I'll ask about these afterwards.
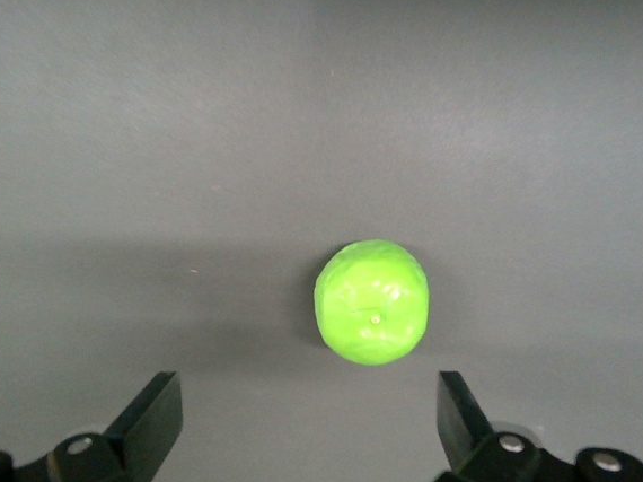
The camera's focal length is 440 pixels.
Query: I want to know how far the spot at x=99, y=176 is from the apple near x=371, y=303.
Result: 21.4 cm
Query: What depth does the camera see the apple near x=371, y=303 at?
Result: 24.2 cm
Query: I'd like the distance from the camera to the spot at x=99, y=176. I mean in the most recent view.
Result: 31.1 cm
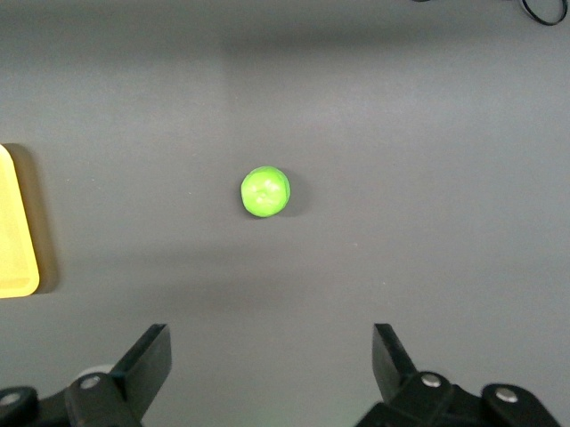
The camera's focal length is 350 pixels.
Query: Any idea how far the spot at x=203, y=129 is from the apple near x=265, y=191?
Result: 15.8 cm
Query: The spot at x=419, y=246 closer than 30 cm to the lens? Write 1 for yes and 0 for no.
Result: 0
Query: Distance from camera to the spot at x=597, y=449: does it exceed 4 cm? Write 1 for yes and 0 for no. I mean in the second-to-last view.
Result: 1
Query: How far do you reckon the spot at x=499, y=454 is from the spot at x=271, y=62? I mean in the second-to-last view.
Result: 27.0 cm
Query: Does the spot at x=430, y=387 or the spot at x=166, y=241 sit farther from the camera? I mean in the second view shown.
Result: the spot at x=166, y=241
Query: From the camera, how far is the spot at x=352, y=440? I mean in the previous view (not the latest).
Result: 33.7 cm
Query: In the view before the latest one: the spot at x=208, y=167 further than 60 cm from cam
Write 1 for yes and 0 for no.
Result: 0
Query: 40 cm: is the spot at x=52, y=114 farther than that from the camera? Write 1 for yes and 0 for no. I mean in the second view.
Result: 1
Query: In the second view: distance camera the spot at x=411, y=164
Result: 55.9 cm
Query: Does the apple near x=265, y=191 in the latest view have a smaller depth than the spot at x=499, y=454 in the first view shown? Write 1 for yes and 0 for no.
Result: 0
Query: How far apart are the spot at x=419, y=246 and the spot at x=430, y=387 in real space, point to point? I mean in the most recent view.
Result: 51.7 cm
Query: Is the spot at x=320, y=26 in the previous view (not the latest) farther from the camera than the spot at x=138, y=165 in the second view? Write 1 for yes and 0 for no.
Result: 0
